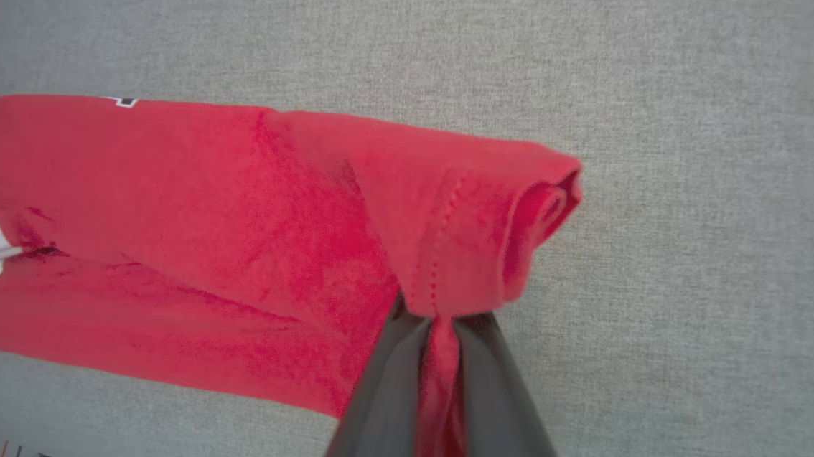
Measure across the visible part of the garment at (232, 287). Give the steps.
Physical size ≈ 14.6 cm
Opposite edges: (201, 387), (287, 112)
Apparent size = sqrt((287 - 201)^2 + (387 - 112)^2) = 288 px
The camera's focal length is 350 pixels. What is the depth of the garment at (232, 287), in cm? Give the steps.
Depth = focal length * physical size / apparent size = 350 * 14.6 / 288 = 17.7 cm
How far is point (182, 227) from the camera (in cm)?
17.3
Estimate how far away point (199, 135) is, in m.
0.173
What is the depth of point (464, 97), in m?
0.157
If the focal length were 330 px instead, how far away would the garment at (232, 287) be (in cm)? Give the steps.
Depth = focal length * physical size / apparent size = 330 * 14.6 / 288 = 16.7 cm
